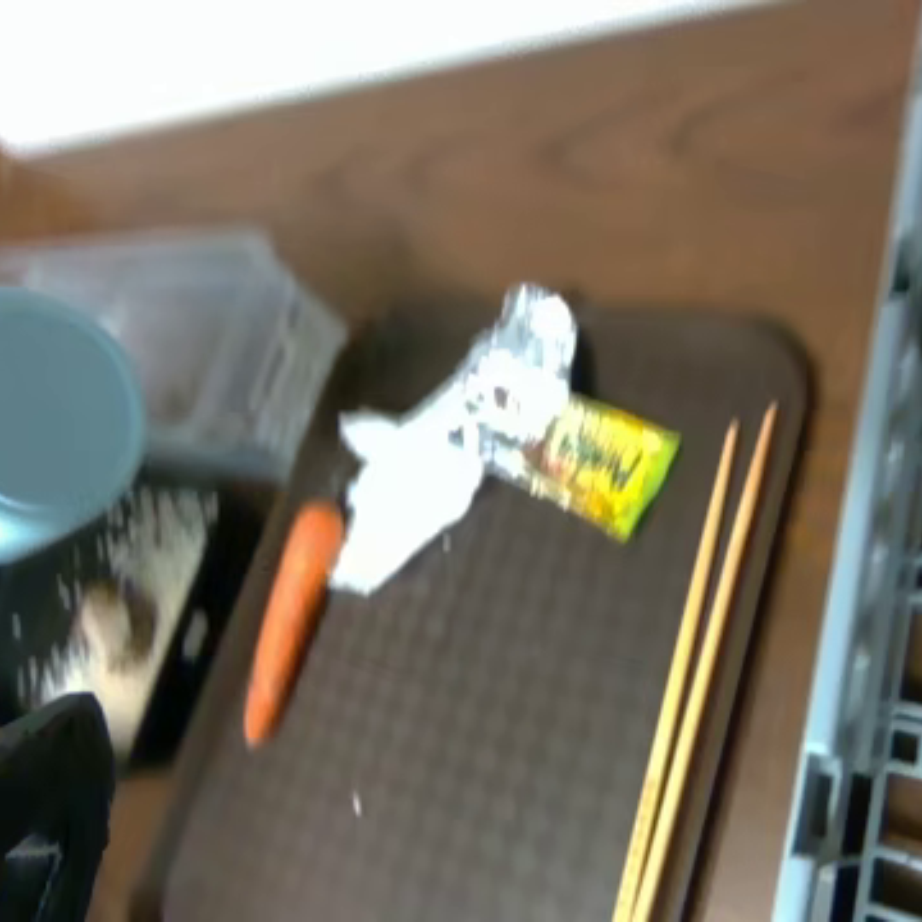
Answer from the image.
1. Hooking the carrot seen at column 318, row 526 and towing it leftward across the picture would take it which way, toward the centre or away from the centre?
away from the centre
2. In pixel coordinates, is x of the carrot seen at column 318, row 526 minus x of the thin wooden chopstick seen at column 761, row 444 positive or negative?
negative
